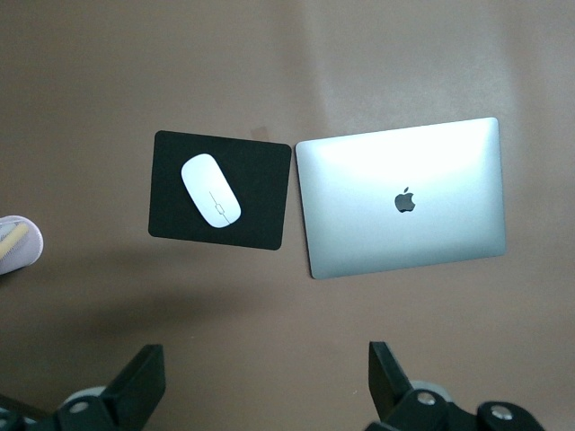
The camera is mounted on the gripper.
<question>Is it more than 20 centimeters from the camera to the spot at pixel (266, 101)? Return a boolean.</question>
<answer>true</answer>
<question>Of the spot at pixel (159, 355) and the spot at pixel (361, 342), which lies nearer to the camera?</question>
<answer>spot at pixel (159, 355)</answer>
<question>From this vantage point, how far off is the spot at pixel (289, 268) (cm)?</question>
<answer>54.0</answer>
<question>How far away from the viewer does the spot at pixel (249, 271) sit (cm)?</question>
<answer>54.1</answer>
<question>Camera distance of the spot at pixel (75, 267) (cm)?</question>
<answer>54.2</answer>
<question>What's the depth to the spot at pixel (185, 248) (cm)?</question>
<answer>53.7</answer>
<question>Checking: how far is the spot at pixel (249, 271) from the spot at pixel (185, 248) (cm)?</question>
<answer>10.5</answer>
